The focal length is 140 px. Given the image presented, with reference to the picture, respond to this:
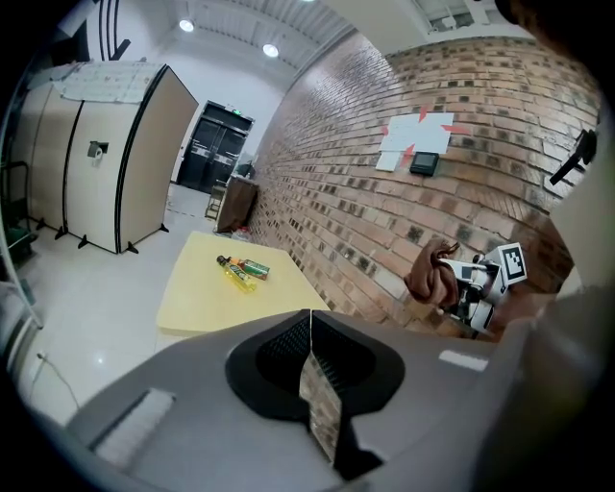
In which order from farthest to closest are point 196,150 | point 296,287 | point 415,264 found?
1. point 196,150
2. point 296,287
3. point 415,264

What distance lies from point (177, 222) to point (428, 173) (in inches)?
126.54

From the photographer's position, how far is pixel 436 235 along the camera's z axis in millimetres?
344

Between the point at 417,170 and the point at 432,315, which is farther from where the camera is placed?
the point at 417,170

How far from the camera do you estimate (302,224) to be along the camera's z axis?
949 millimetres

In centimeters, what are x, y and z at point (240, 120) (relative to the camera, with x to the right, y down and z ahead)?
(-227.7, -403.7, 369.1)

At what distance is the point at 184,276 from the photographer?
1.272 feet

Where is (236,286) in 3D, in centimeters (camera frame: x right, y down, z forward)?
(-26.2, 16.2, 47.9)

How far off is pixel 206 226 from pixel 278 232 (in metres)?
2.108

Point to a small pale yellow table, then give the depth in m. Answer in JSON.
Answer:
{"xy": [197, 288], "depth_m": 0.376}

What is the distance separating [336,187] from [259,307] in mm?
676

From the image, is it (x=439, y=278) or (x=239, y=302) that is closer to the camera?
(x=439, y=278)

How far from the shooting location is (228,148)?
12.833ft

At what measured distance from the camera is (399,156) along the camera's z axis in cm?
47.7

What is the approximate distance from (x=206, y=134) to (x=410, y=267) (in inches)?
230.16

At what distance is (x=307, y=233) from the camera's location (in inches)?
34.38

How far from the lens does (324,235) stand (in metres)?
0.749

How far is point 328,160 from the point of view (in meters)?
0.877

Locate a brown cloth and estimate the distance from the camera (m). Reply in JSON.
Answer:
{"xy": [434, 276], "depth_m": 0.190}
